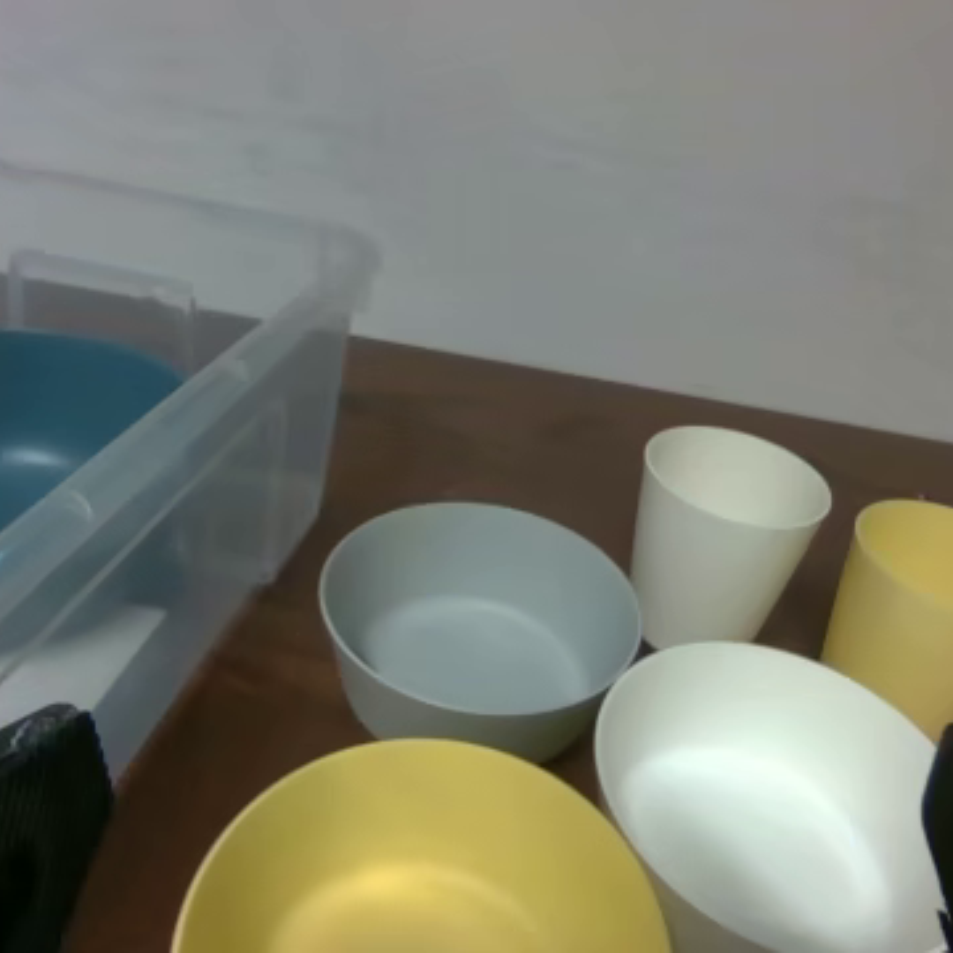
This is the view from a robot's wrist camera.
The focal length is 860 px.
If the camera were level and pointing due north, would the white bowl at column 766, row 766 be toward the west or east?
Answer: east
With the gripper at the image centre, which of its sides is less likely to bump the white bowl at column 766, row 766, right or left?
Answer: left
